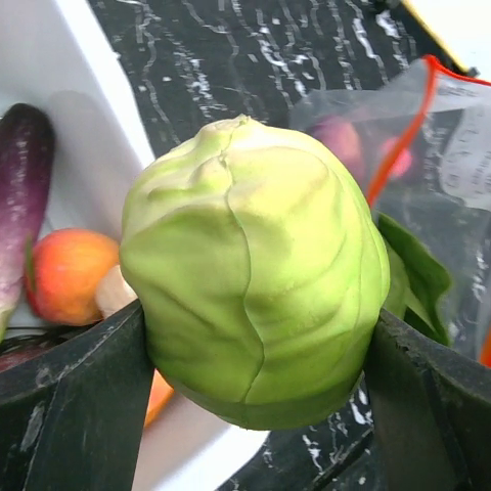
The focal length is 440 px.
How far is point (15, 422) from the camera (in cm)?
6.1
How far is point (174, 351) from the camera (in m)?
0.12
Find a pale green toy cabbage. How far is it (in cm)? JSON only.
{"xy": [255, 263], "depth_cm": 10.1}
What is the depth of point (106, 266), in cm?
29.7
